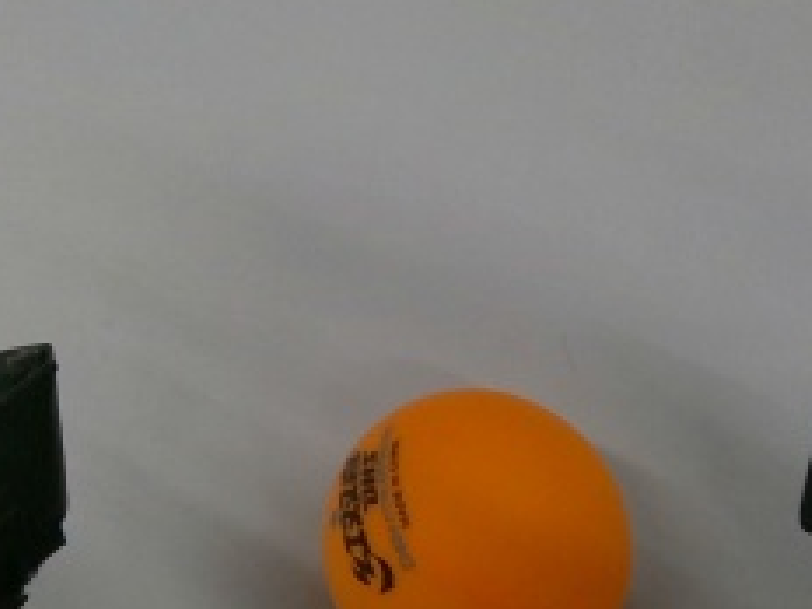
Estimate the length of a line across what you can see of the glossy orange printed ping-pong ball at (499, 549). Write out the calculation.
Actual span: about 3.8 cm
Edge pixels: (323, 549), (628, 549)
Apparent span = 628 - 323 = 305 px
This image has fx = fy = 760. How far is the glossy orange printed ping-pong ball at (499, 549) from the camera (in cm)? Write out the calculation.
Depth = focal length * actual span / apparent span = 760 * 3.8 / 305 = 9.5 cm
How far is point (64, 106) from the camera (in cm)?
17.6
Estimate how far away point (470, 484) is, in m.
0.09
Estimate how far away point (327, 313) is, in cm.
14.5
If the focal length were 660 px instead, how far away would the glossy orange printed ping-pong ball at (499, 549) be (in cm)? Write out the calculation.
Depth = focal length * actual span / apparent span = 660 * 3.8 / 305 = 8.2 cm
